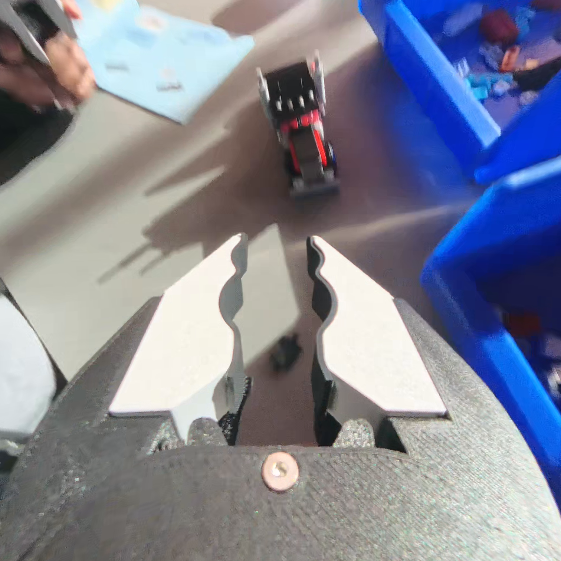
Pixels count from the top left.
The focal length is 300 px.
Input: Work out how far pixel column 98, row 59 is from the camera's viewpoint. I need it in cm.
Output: 35.8cm.
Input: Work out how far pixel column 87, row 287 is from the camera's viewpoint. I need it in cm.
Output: 25.9cm.
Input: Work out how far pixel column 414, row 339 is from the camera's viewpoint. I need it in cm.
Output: 8.2cm.
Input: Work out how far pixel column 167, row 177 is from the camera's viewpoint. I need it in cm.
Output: 27.9cm.
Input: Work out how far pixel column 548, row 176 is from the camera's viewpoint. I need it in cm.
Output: 10.3cm.
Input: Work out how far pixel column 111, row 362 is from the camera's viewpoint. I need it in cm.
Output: 7.4cm.
